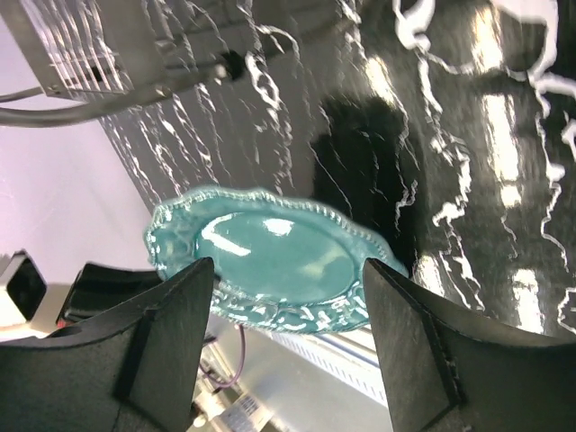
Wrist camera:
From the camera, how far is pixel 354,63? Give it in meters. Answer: It's 0.199 m away.
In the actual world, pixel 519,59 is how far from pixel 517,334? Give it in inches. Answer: Around 4.9 in, point to point.
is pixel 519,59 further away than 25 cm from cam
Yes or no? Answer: no
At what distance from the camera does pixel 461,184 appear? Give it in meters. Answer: Estimated at 0.188 m.
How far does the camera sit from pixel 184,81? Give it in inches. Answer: About 10.0 in.
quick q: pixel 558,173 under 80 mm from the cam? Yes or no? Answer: no
